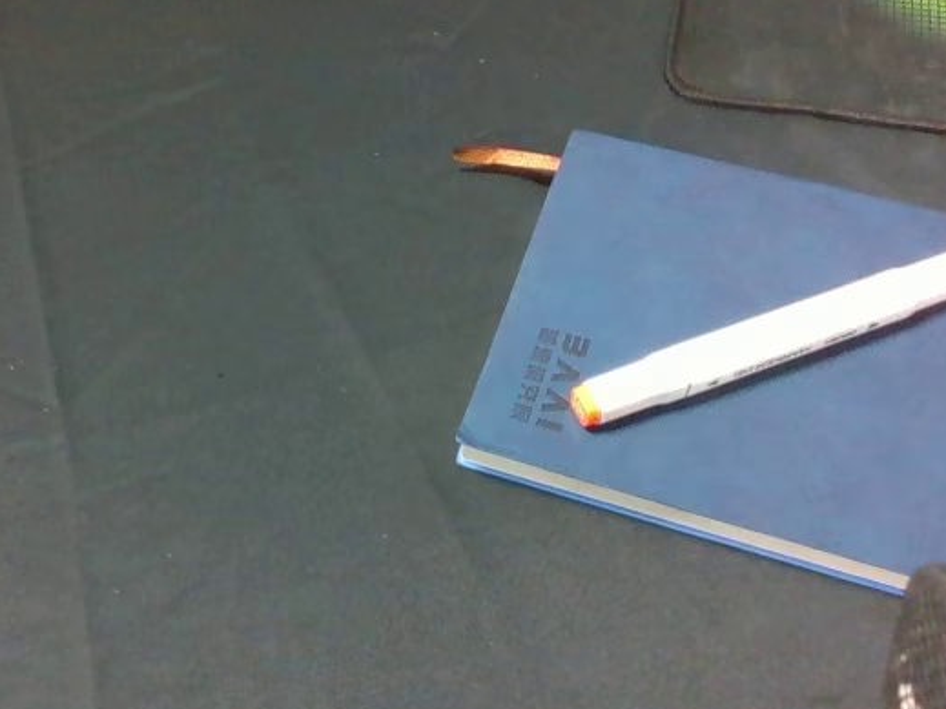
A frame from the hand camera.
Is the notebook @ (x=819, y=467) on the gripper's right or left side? Pretty sure it's right.
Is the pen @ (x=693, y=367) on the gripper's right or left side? Pretty sure it's right.
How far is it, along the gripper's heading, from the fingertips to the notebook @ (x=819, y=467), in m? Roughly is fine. Still 0.23 m.
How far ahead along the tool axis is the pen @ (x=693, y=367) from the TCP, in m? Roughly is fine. Around 0.25 m forward.
